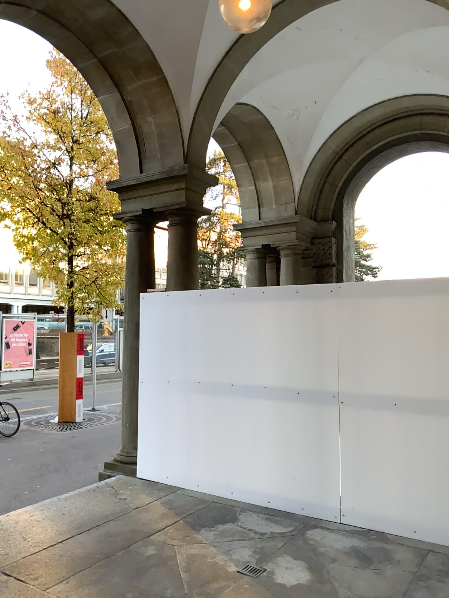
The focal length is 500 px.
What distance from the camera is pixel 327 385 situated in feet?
14.7

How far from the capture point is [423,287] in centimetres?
410

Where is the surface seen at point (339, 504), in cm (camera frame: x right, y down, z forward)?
(101, 185, 432)

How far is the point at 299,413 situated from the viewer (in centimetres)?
461

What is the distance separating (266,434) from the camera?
4770mm

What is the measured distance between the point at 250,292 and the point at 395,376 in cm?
159

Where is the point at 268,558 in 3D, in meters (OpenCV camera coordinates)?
(0.33, 1.92, 3.58)

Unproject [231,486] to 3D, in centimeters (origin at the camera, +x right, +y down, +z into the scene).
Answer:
(8, 191, 489)

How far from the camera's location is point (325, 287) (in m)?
4.59

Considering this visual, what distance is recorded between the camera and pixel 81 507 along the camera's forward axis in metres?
4.63

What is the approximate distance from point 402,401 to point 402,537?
3.47 ft

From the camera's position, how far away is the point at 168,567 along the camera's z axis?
11.3 feet

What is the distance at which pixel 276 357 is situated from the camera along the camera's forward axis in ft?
15.7

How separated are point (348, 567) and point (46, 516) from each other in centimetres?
263

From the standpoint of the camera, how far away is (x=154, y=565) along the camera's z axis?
347 centimetres
